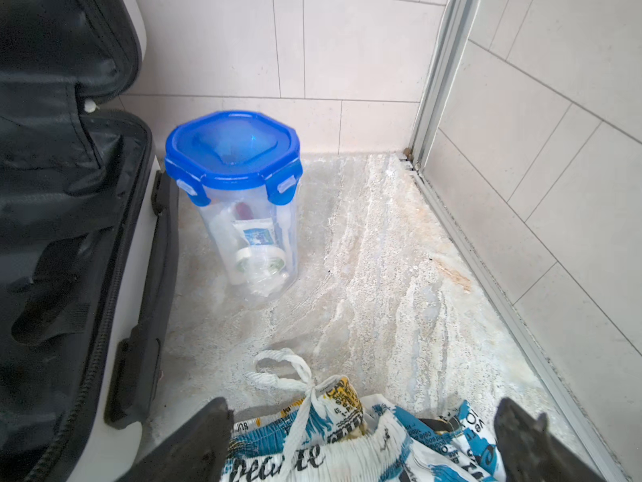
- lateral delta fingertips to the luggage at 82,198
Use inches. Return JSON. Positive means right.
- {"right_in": -11.9}
